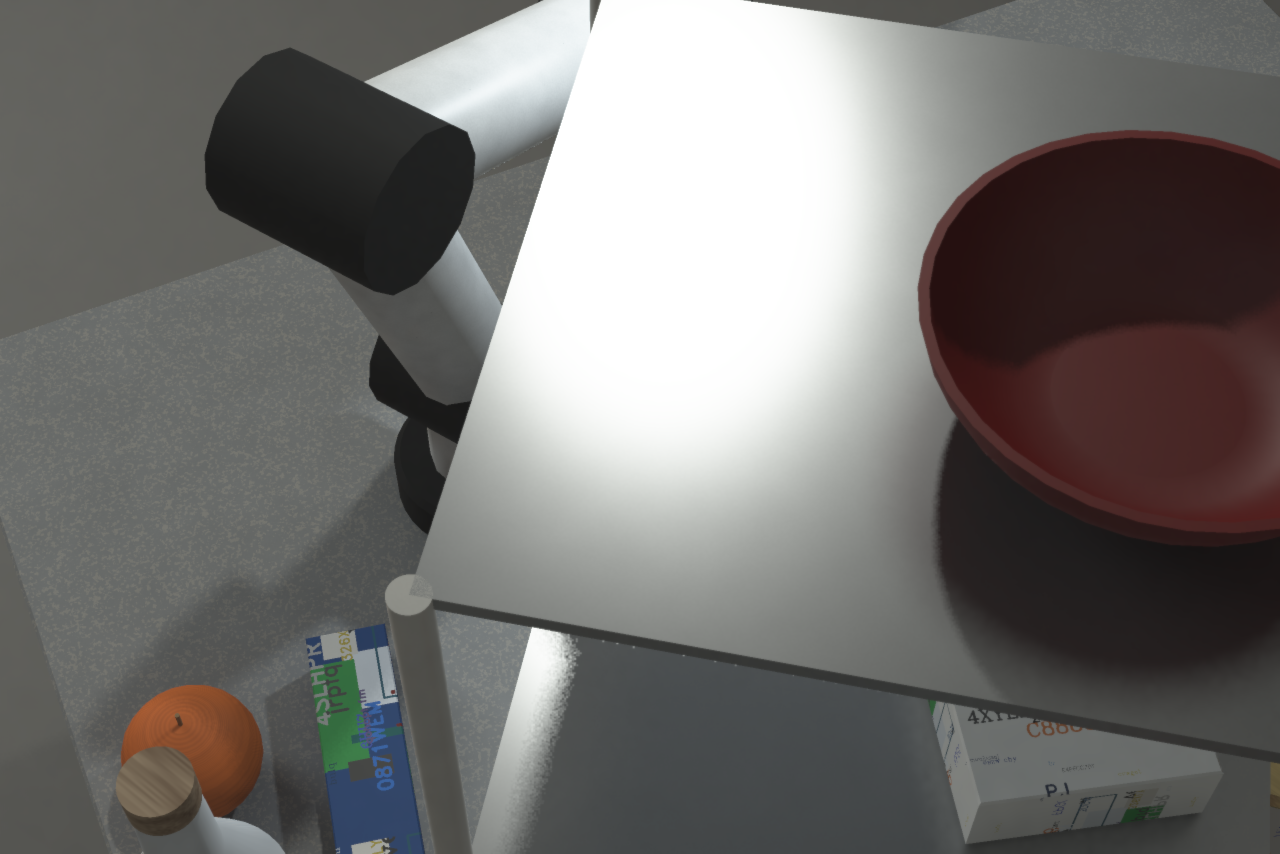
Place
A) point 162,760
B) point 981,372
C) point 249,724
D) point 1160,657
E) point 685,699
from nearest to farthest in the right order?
point 1160,657, point 981,372, point 685,699, point 162,760, point 249,724

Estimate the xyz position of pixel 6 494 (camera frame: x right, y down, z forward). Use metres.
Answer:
(-0.392, 0.042, 1.178)

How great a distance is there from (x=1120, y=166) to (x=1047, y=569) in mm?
120

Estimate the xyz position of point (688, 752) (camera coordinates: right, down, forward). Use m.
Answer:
(0.017, 0.113, 0.659)

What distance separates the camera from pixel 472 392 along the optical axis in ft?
3.435

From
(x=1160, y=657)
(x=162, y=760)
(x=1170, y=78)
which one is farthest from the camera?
(x=162, y=760)

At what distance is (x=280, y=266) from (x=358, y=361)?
101 mm

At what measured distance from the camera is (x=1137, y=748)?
24.70 inches

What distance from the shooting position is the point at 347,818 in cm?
101.2

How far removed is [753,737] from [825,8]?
78.87 inches

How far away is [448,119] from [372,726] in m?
0.352

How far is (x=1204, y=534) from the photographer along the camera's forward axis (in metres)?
0.448

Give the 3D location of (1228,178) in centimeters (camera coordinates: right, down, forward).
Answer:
(16.2, -6.8, 52.5)

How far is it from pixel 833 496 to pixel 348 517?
2.329 feet

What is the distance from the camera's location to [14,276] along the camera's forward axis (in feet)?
7.385

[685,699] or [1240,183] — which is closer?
[1240,183]

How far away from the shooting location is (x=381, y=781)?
1025mm

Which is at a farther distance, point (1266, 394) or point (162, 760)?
point (162, 760)

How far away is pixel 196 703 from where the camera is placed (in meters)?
1.017

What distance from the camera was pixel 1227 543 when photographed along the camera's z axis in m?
0.454

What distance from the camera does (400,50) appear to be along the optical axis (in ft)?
8.158

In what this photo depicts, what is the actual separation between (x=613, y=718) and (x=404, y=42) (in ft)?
6.397

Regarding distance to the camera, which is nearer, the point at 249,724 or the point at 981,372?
the point at 981,372
